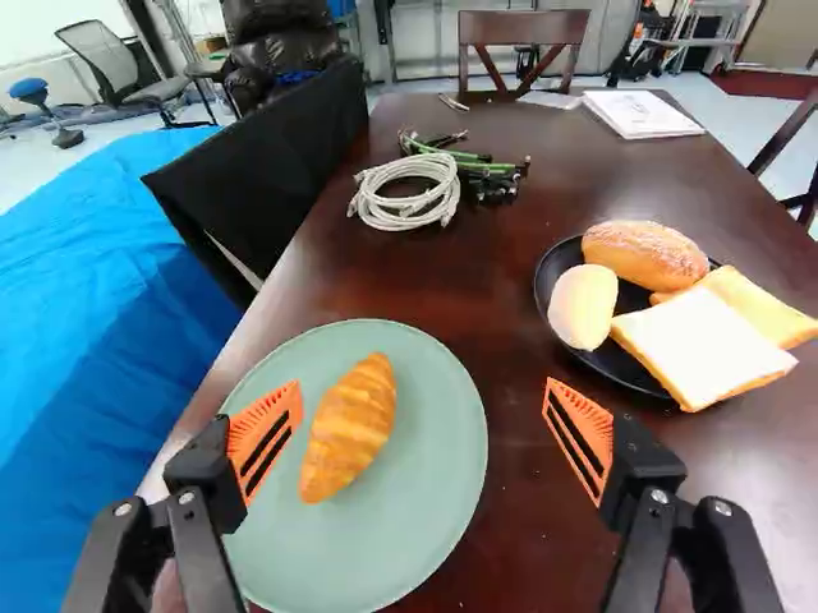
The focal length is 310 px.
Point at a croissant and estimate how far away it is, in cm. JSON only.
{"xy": [349, 428], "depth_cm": 25.4}
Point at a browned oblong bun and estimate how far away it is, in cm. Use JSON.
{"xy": [644, 253], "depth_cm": 34.0}
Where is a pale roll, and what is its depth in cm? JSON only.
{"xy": [582, 308], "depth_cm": 31.0}
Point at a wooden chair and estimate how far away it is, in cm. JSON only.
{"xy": [520, 38], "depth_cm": 92.0}
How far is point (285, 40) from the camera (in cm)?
209.1
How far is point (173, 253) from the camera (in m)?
0.85
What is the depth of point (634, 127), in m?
0.66
